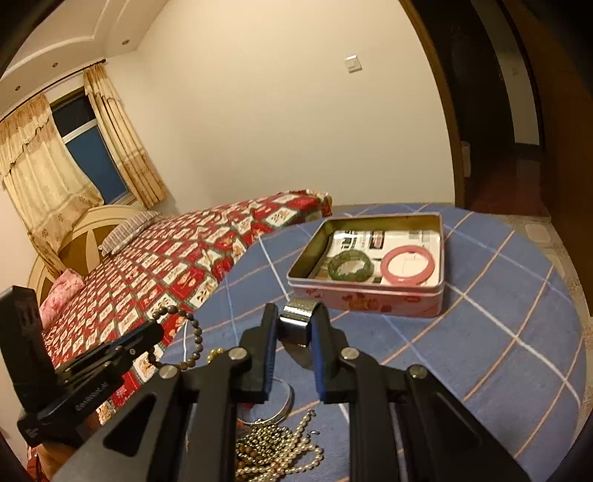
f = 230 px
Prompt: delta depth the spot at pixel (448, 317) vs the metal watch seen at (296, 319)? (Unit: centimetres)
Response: Looks like 8.8 cm.

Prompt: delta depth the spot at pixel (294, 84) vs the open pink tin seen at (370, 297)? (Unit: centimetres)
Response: Looks like 93.4 cm.

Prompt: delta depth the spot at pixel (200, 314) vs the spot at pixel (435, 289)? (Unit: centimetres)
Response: Looks like 17.9 cm.

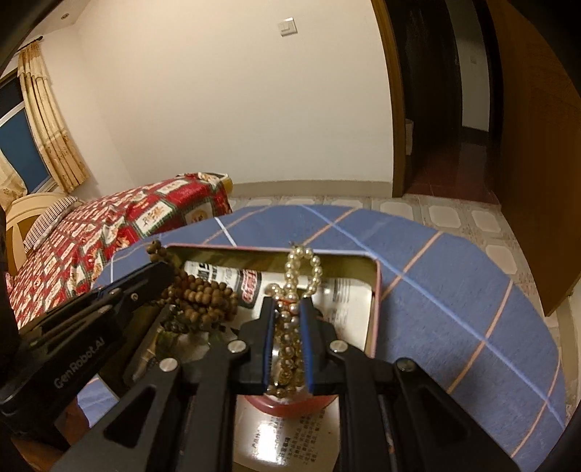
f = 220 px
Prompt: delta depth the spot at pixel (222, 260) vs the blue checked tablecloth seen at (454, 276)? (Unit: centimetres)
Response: Looks like 5.6 cm.

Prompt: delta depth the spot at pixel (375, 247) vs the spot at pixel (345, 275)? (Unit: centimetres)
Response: Looks like 2.6 cm.

